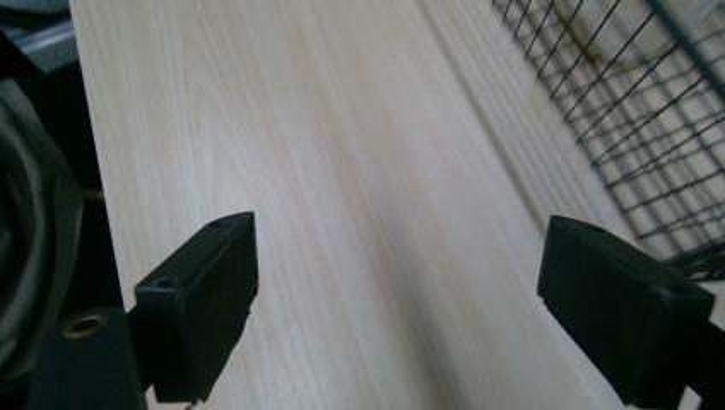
Q1. Give me the depth of the point at (488,287). I need it in inches. Just the number.
A1. 6.8

Q2. Depth estimate for the point at (570,349), please. I need it in inches. Just the number.
A2. 6.3

Q3. Tell me the distance from the viewpoint to the point at (510,43). I need it in inches. Just the number.
A3. 8.1

Q4. I want to know how far the point at (212,50) is from the camera. I need it in inches. Just the number.
A4. 9.0

Q5. Is the distance from the camera to the point at (202,325) smaller than the distance from the camera to the point at (512,277)?
A5. Yes

Q6. How far off is the point at (394,356) from whoever took this picture in inches? Just the number.
A6. 6.6

